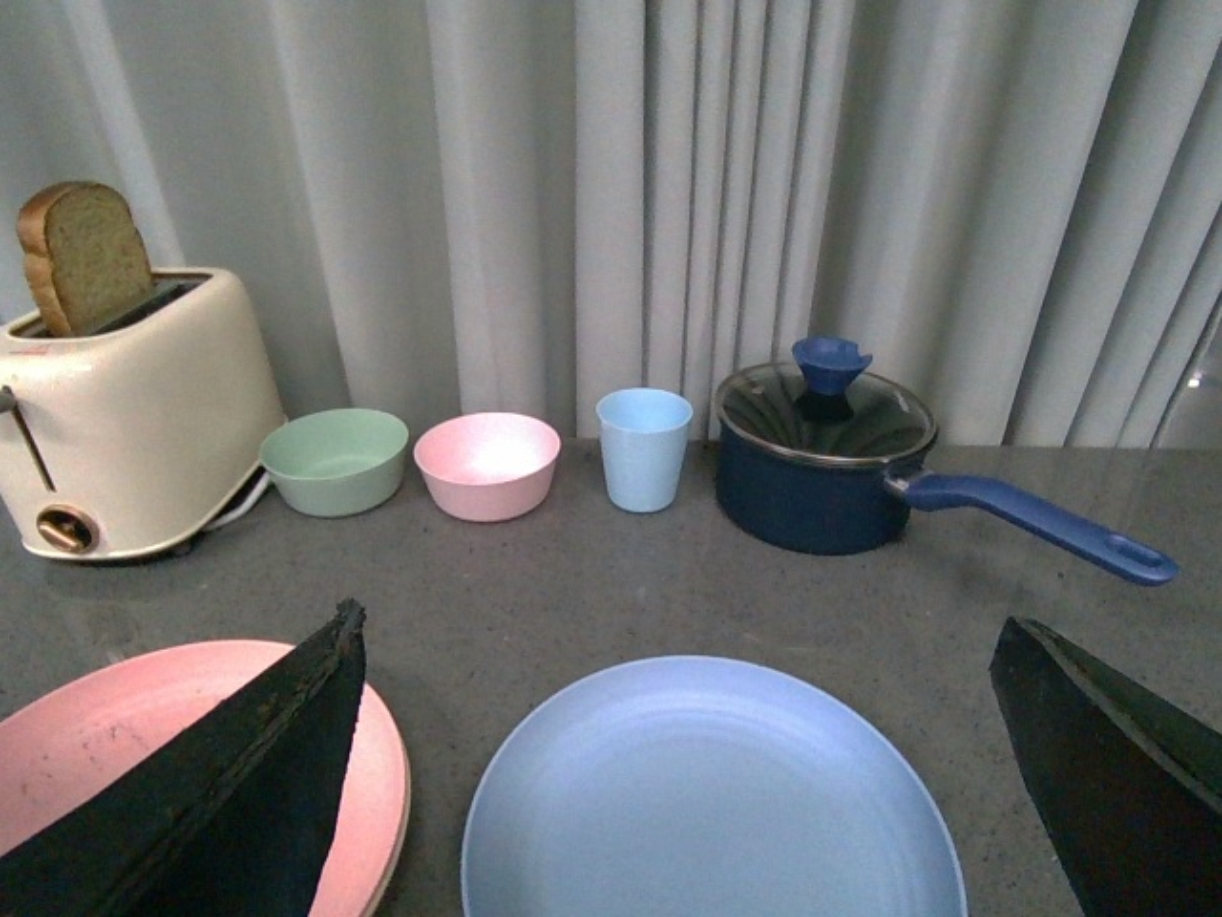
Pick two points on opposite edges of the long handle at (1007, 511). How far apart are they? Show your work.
Real size: about 18.0 cm
Opposite edges: (889, 472), (1179, 568)
Size in pixels = sqrt((1179 - 889)^2 + (568 - 472)^2) = 305 px
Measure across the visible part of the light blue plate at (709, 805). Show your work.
Real size: about 21.7 cm
Opposite edges: (478, 786), (925, 786)
Size in pixels = 925 - 478 = 447 px
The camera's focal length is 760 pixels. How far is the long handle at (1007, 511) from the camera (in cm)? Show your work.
Depth = focal length * real size / size in pixels = 760 * 18.0 / 305 = 44.9 cm
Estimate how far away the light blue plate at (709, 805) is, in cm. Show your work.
Depth = focal length * real size / size in pixels = 760 * 21.7 / 447 = 36.9 cm
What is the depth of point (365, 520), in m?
0.603
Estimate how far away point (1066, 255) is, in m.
0.651
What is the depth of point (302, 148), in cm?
57.4
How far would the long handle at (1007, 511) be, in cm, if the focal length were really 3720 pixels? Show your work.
Depth = focal length * real size / size in pixels = 3720 * 18.0 / 305 = 219.5 cm
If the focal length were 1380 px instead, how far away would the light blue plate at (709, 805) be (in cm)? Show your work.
Depth = focal length * real size / size in pixels = 1380 * 21.7 / 447 = 67.0 cm
